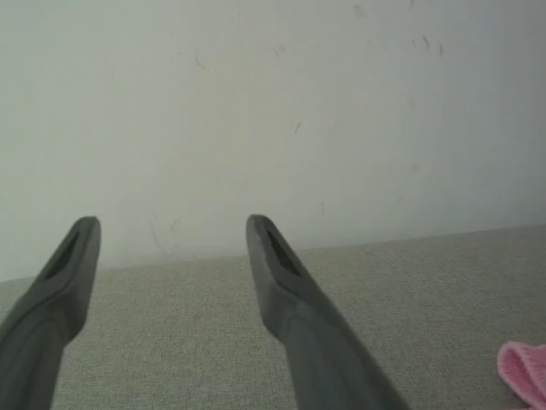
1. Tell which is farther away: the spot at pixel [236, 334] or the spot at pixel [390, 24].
The spot at pixel [390, 24]
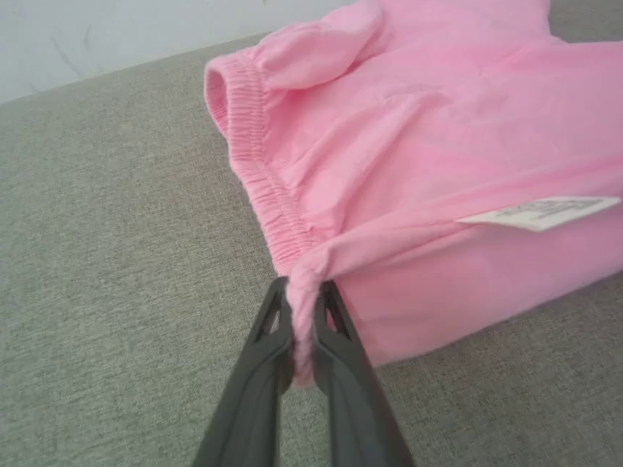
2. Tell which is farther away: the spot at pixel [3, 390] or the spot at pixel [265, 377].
The spot at pixel [3, 390]
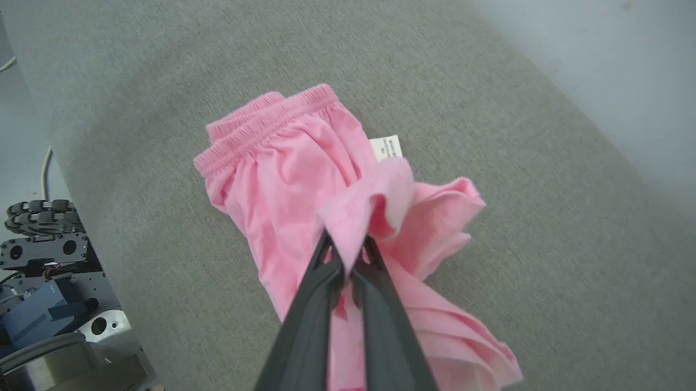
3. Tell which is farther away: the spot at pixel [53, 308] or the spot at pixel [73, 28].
The spot at pixel [53, 308]
